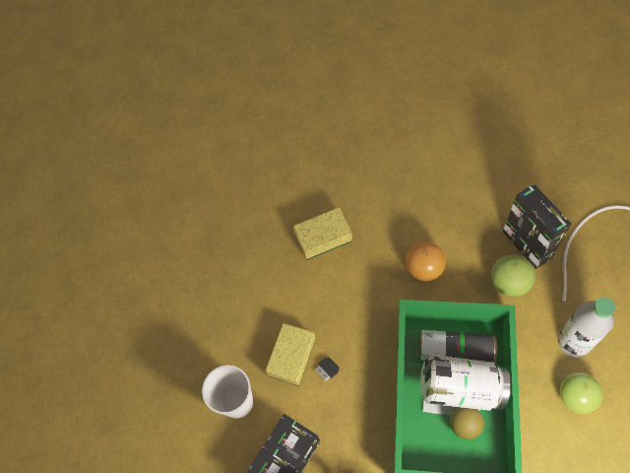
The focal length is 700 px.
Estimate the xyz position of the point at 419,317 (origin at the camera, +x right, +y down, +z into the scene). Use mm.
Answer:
(195, 151, 1296)

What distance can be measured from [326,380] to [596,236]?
1.931ft

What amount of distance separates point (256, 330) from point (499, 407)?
0.460 m

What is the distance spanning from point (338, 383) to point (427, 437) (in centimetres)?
18.2

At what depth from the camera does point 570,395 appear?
3.848 ft

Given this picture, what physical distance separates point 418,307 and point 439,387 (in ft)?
0.542

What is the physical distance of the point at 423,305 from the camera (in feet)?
4.060

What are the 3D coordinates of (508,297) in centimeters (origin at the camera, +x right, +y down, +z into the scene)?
(36.2, 11.4, 131.0)

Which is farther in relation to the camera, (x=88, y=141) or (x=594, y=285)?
(x=88, y=141)

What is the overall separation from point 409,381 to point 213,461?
377 millimetres

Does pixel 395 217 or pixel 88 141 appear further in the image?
pixel 88 141

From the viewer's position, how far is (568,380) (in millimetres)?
1187

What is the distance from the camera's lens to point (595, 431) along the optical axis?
119.7cm

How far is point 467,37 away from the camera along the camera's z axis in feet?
5.168

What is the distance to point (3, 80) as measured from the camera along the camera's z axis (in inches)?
64.37

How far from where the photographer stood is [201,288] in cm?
136.8

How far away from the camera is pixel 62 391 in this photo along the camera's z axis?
1301 mm

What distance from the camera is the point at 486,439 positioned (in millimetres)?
1202

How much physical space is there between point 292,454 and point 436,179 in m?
0.619

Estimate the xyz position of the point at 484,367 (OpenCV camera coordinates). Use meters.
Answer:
(0.281, 0.216, 1.158)
